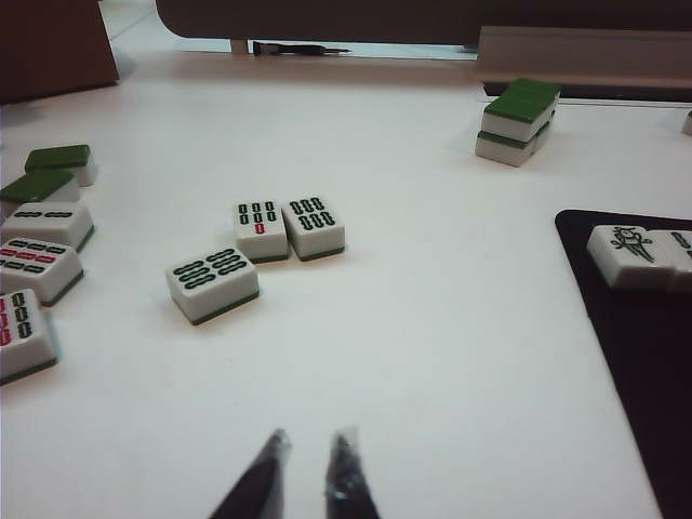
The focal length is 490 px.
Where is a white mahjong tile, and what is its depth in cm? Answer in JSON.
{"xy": [212, 283], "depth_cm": 27.8}
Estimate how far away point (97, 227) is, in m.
0.36
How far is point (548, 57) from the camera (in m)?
0.64
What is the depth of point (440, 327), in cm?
28.5
